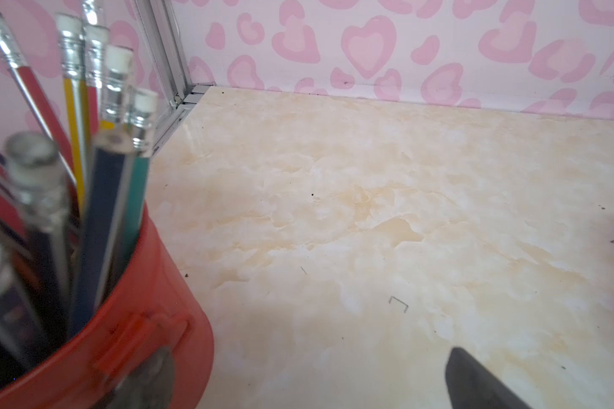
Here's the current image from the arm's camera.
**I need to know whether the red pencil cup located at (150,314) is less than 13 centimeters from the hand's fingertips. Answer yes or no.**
yes

